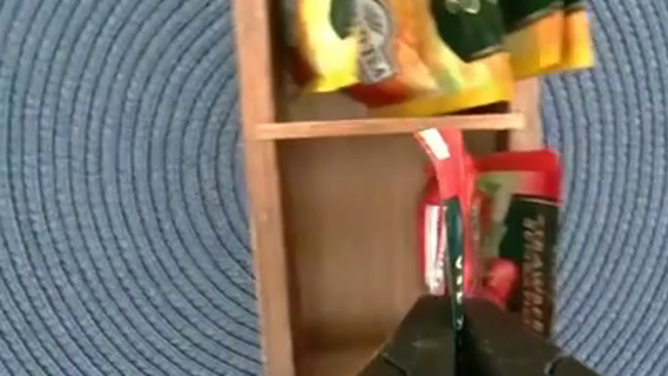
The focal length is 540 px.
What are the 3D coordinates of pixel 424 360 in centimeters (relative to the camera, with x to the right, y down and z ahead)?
(1.2, 2.3, 7.1)

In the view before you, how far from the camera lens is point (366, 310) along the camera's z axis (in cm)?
18.7

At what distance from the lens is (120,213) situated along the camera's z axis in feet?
0.636

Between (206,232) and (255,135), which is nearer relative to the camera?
(255,135)

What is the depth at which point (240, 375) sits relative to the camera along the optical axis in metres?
0.198

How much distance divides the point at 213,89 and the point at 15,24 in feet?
0.214

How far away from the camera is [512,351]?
0.073 m

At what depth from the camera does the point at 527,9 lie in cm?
11.1

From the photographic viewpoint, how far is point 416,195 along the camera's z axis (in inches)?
7.25

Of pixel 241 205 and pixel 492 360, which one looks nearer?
pixel 492 360

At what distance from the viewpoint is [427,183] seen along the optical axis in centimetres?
18.3

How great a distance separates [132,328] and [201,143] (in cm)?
7.0

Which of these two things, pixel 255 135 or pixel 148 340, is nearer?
pixel 255 135

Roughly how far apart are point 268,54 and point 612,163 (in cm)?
12.9

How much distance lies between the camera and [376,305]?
0.187 meters

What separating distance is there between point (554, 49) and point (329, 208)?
96 mm

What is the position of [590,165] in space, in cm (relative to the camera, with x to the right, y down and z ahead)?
(9.4, -0.8, 18.8)

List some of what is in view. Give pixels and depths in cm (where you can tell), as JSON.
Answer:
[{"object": "red sachet", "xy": [436, 230]}, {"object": "wooden tray", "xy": [265, 230], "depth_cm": 14.3}]
